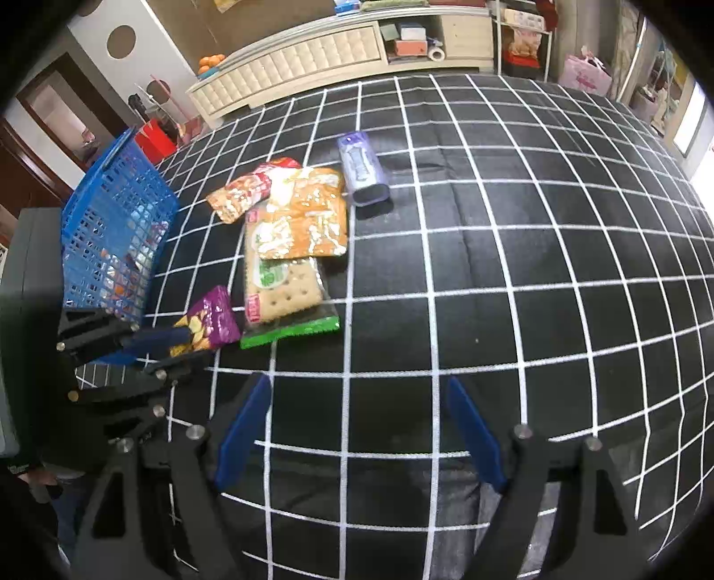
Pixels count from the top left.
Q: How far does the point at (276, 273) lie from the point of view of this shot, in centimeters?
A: 17.6 cm, roughly.
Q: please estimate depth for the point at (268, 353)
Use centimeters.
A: Depth: 17.1 cm.
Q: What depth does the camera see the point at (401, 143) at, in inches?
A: I'd say 8.6 in.
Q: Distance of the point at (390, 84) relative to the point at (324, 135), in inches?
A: 5.5 in
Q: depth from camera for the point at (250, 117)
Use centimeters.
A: The depth is 33.3 cm.
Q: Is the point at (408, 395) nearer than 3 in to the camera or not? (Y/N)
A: N.
